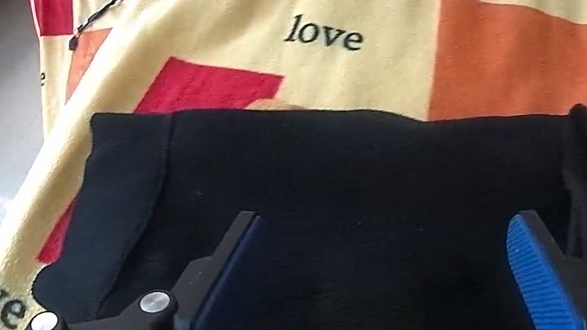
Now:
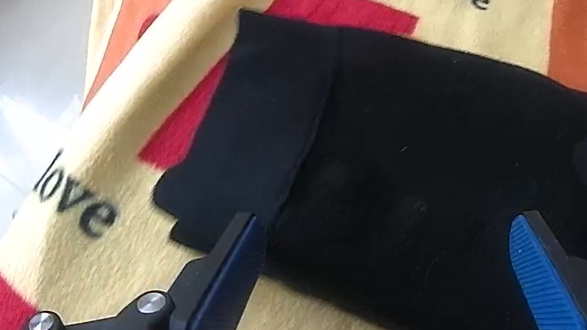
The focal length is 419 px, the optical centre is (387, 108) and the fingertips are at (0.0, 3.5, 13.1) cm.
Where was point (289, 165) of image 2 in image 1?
[115, 260]
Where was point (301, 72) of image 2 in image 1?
[139, 166]
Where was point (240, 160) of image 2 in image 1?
[87, 256]
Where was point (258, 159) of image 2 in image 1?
[98, 255]
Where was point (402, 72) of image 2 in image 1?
[231, 147]
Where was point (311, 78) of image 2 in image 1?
[147, 171]
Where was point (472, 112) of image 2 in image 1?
[304, 176]
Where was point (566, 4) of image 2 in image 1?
[454, 19]
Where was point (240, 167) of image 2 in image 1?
[87, 262]
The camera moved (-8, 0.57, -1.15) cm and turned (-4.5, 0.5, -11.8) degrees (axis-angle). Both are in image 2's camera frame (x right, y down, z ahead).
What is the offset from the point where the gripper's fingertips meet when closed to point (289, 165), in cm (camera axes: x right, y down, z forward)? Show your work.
In image 1: (115, 260)
Lens distortion: too large to triangulate
Estimated depth: about 14.7 cm
Right of the camera = (x - centre x) * depth / focal length = (289 - 387) * 14.7 / 419 = -3.4 cm
Down from the camera = (y - centre y) * depth / focal length = (165 - 108) * 14.7 / 419 = 2.0 cm
Offset = (right, down, depth) - fingertips = (-3.4, 2.0, 14.7) - (0.0, 3.5, 13.1) = (-3.4, -1.5, 1.6) cm
Between the fingers? no
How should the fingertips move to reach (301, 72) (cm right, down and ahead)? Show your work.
In image 1: (139, 166)
Lens distortion: too large to triangulate
Estimated depth: about 17.9 cm
Right of the camera = (x - centre x) * depth / focal length = (301 - 387) * 17.9 / 419 = -3.7 cm
Down from the camera = (y - centre y) * depth / focal length = (72 - 108) * 17.9 / 419 = -1.5 cm
Offset = (right, down, depth) - fingertips = (-3.7, -1.5, 17.9) - (0.0, 3.5, 13.1) = (-3.7, -5.0, 4.8) cm
Between the fingers? no
